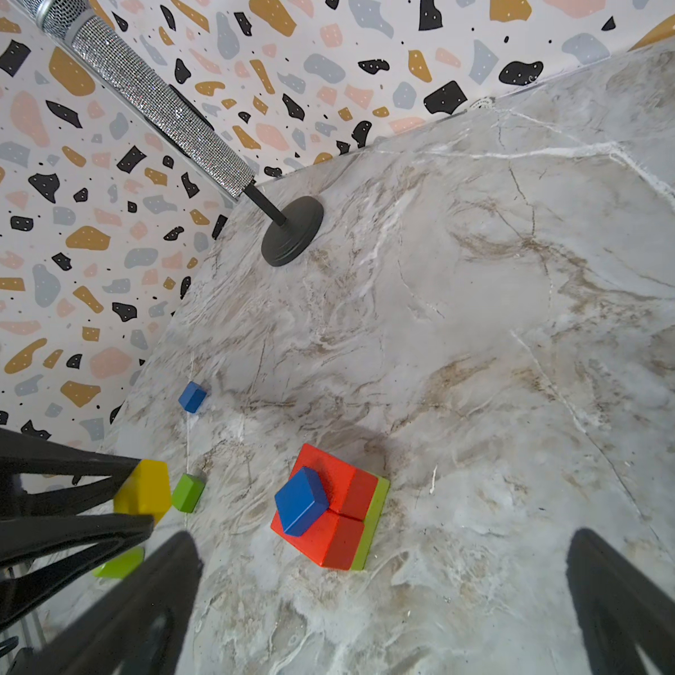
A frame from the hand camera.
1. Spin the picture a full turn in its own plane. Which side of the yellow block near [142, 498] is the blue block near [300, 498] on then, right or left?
right
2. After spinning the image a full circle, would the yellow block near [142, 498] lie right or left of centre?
left
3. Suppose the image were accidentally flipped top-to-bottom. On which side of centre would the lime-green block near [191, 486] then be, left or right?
left
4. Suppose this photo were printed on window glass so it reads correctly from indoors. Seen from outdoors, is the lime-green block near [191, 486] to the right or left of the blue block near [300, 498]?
right
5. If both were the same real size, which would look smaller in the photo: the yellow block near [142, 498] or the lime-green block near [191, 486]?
the lime-green block
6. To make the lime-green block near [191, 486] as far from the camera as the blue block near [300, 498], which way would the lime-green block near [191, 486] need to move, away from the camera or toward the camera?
toward the camera
